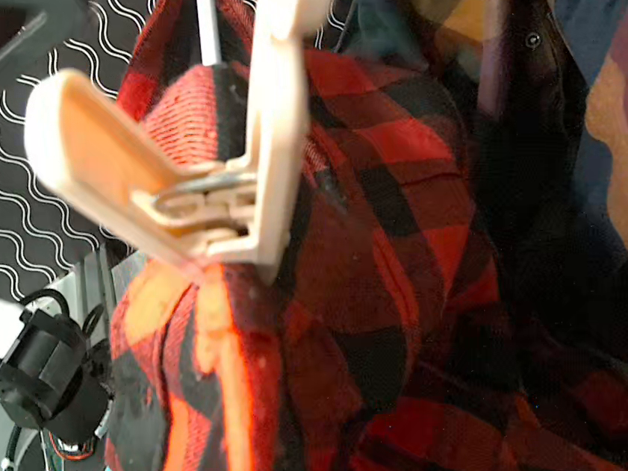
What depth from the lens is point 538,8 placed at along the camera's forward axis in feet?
1.246

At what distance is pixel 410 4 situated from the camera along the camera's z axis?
13.80 inches

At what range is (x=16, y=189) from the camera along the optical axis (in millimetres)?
700

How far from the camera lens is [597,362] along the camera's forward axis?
421 mm

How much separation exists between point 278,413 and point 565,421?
0.391 m

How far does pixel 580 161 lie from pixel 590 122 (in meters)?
0.025

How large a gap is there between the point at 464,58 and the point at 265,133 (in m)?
0.347

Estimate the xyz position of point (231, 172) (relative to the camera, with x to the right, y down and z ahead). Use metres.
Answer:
(-0.015, -0.011, 0.089)

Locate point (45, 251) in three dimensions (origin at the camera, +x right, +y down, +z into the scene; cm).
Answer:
(-42.7, 2.2, 76.9)

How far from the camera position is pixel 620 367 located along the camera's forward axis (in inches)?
16.53

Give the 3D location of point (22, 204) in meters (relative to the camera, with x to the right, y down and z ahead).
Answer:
(-0.440, -0.043, 0.716)

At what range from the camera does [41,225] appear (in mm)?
745

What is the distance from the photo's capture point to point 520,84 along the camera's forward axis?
383mm

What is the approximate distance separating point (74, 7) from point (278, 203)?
5.26 inches

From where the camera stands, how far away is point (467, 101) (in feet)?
1.337

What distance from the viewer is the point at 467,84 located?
15.68 inches
